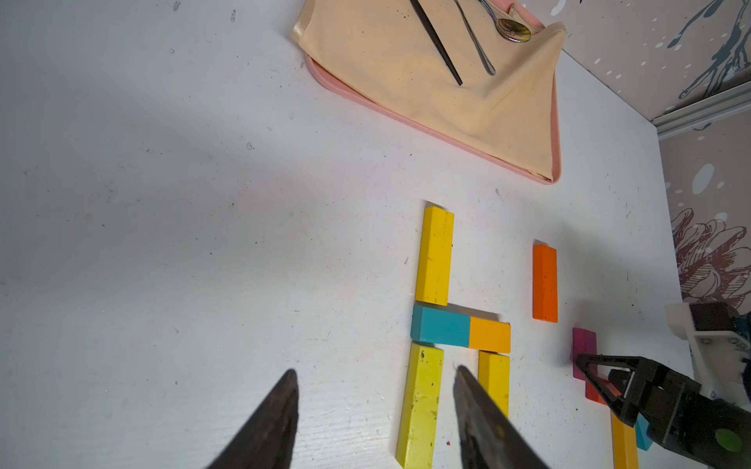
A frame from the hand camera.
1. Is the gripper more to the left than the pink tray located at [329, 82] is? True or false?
false
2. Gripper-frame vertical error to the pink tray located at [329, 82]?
Around 3.6 inches up, I think.
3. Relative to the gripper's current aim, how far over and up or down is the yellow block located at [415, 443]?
About 1.4 inches to the right and 6.3 inches down.
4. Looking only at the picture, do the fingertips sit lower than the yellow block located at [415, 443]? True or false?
False.
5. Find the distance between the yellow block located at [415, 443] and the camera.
Looks like 8.6 inches.
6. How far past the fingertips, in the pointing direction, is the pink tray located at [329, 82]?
Approx. 8.3 inches.
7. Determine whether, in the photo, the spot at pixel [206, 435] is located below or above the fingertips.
In the photo, the spot at pixel [206, 435] is below the fingertips.
